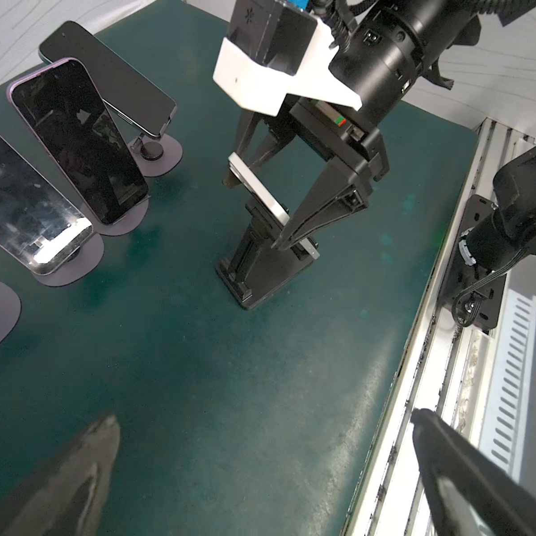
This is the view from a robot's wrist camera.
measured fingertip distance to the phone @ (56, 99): 31.5 cm
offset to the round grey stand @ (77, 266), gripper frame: 21.8 cm left, 8.3 cm down, 25.9 cm forward
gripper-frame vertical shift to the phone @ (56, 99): 8.6 cm up
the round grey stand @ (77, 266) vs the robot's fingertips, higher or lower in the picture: higher
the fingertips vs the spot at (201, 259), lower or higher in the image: lower
